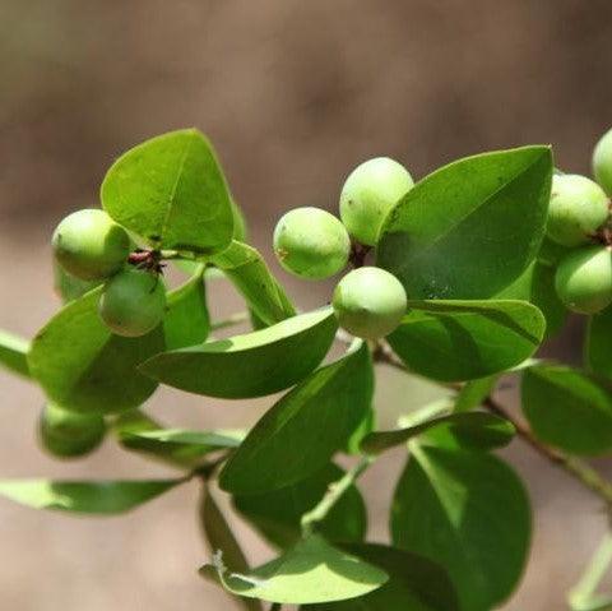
grip width for the plant branch located at (333, 495) (inches)	0.1
the round fruit located at (372, 197) span (inches)	0.6
far object the fruit cluster located at (335, 248) vs the plant branch located at (333, 495)	plant branch
the green leaf located at (250, 359) major axis length (inches)	1.3
the fruit cluster located at (335, 248) actual length (inches)	1.1
